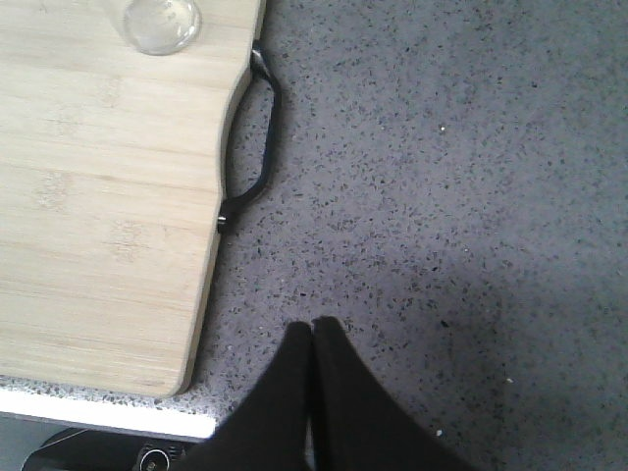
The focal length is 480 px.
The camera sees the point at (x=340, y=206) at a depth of 26.0cm.
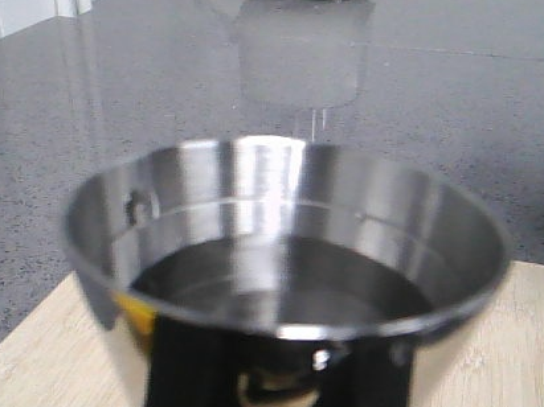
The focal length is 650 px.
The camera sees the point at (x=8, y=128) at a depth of 52.4cm.
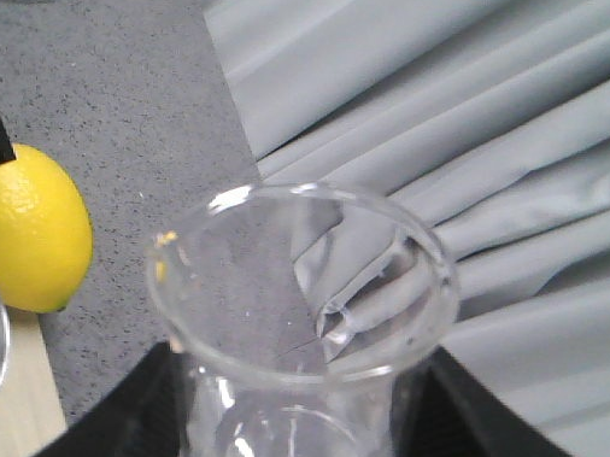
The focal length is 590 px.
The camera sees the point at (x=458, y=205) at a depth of 52.1cm.
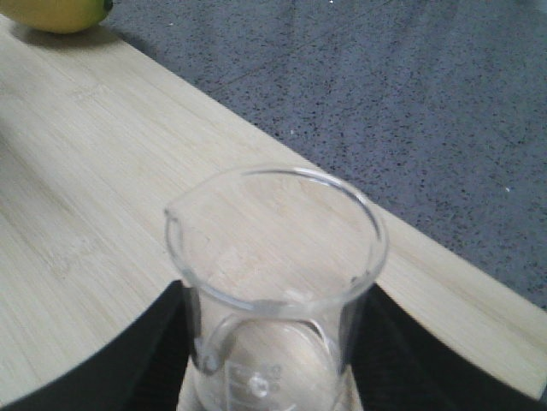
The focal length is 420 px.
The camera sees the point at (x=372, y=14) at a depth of 36.8cm.
